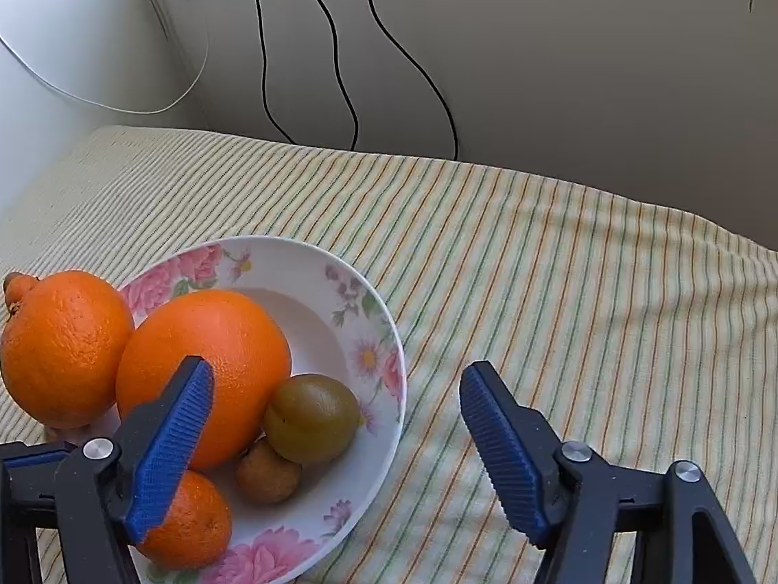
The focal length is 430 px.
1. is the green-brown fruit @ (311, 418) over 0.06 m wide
no
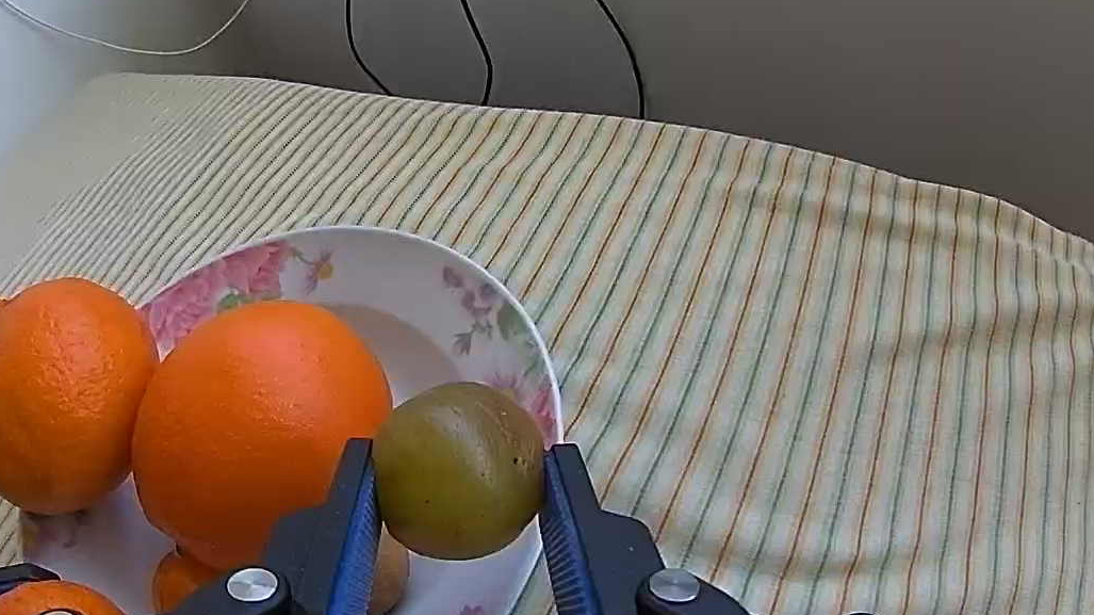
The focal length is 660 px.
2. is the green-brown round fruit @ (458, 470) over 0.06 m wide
no
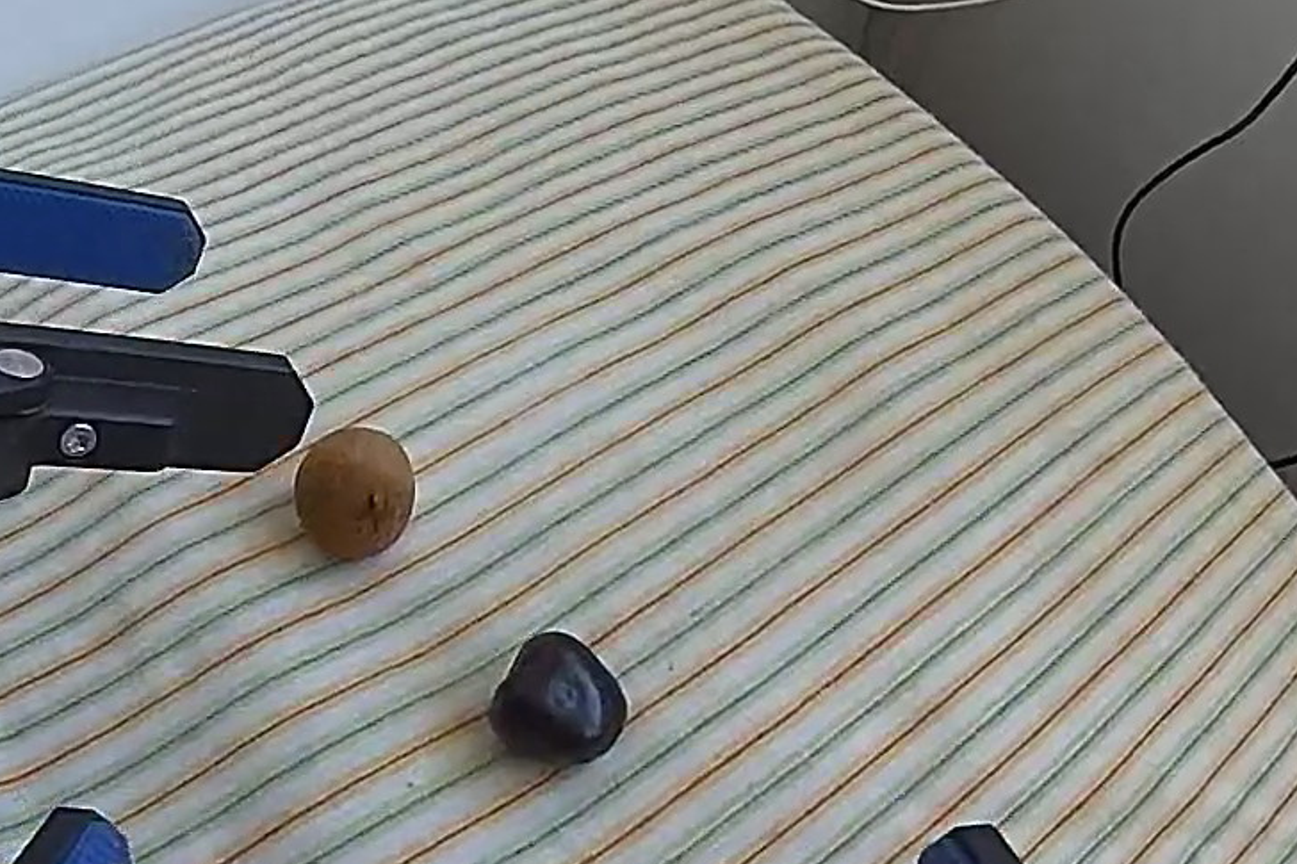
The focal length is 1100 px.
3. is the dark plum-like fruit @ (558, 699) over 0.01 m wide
yes
